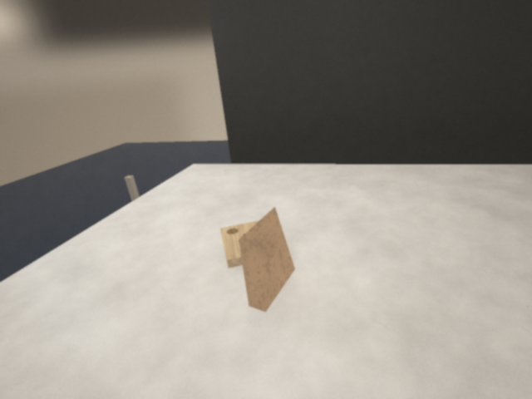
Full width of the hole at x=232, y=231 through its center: 0.6 inches
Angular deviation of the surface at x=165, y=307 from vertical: 90°
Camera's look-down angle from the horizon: 24°
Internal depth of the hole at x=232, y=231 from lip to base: 0.3 inches
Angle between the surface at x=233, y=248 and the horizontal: 0°
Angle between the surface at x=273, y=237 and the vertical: 14°
